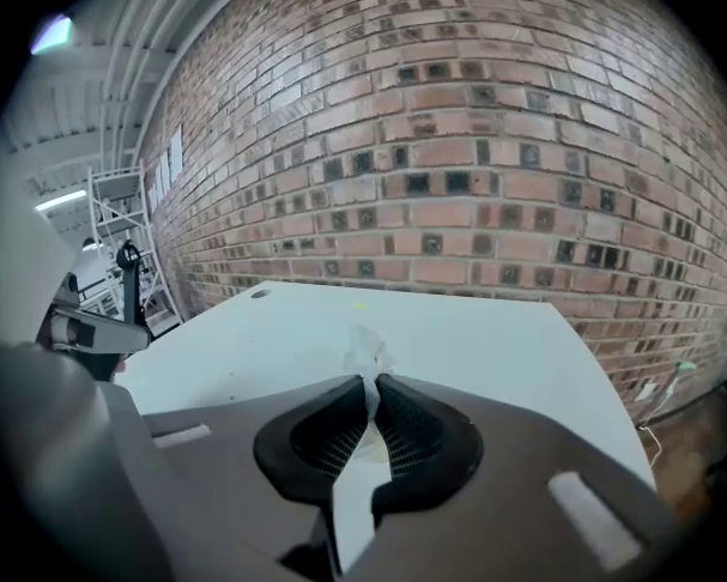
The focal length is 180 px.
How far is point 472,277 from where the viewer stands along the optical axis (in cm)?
34.1

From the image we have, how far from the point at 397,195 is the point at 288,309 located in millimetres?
334

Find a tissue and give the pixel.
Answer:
(368, 349)

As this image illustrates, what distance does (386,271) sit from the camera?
0.416 meters

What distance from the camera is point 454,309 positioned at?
1.026 ft

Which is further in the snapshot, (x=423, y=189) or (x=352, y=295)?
(x=352, y=295)

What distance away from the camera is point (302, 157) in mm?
375

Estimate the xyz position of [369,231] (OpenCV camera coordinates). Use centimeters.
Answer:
(1.3, -13.4, 39.3)

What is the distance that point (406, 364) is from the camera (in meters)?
0.213

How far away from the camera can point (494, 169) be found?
243 mm

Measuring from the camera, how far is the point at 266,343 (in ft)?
0.904

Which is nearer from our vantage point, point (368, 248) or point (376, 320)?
point (376, 320)

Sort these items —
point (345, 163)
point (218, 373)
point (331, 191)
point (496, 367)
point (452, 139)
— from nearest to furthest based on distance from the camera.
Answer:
point (496, 367) < point (218, 373) < point (452, 139) < point (345, 163) < point (331, 191)

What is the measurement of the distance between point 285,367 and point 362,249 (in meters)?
0.296

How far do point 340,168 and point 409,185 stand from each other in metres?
0.160

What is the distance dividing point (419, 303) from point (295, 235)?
378 mm

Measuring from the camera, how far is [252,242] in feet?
1.857

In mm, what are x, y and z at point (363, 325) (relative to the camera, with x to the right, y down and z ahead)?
(0, 58, 302)
